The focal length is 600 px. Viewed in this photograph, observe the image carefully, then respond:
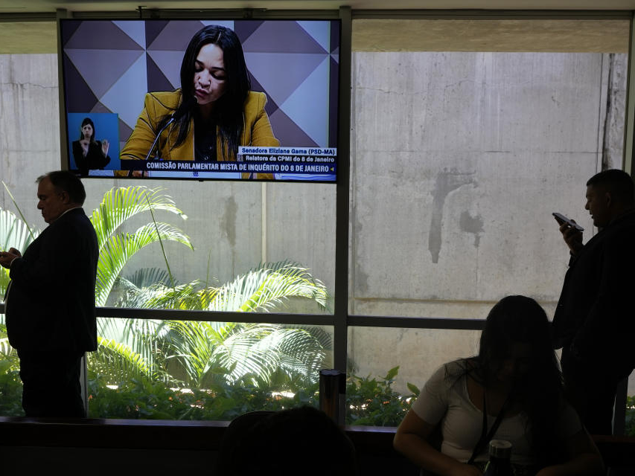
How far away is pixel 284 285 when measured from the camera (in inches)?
146

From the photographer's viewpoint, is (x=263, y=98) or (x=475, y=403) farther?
(x=263, y=98)

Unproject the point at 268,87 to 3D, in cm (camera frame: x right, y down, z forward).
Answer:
(-28, -85, 338)

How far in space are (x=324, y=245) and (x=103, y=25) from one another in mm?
1799

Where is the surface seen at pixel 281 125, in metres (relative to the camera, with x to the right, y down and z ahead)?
(-0.20, -0.64, 3.39)

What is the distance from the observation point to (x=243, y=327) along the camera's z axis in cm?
367

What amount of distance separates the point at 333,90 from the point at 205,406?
2.04 metres

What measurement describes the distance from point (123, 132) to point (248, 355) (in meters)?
1.53

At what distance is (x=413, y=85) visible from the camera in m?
3.62

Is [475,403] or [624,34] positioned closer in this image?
[475,403]

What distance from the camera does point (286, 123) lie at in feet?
11.1

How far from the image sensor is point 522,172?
3.62 metres

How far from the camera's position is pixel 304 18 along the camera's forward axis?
3.32m

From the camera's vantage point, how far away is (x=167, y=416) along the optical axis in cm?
335

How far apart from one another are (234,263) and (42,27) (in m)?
1.87

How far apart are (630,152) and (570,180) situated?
361mm

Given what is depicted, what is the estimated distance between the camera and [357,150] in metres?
3.68

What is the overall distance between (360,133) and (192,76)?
3.44 ft

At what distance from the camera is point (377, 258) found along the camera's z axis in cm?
374

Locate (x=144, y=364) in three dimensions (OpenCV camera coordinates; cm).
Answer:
(-110, 80, 378)
